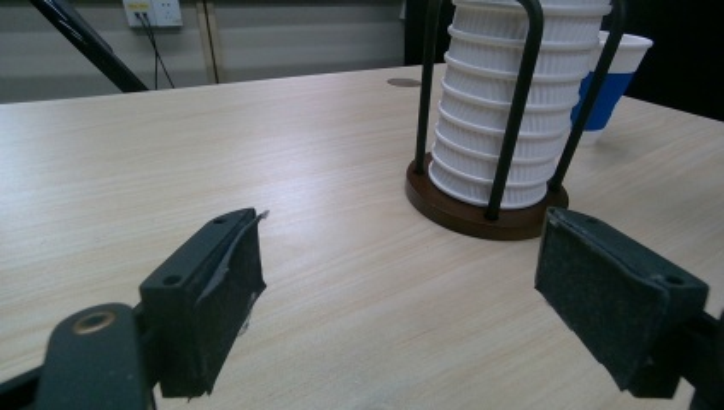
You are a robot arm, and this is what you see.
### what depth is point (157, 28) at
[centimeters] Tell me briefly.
In camera coordinates, point (157, 28) has a depth of 133.2 cm.

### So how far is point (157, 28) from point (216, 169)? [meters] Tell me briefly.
The real-world distance between point (157, 28) and point (216, 169) is approximately 1.374 m.

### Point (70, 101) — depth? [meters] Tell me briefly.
Looking through the camera, point (70, 101) is about 0.398 m away.

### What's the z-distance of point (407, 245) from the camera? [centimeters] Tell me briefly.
The z-distance from the camera to point (407, 245) is 21.0 cm.

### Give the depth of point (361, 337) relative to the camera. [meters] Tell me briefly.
Point (361, 337) has a depth from the camera of 0.157 m.

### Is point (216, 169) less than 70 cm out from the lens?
yes

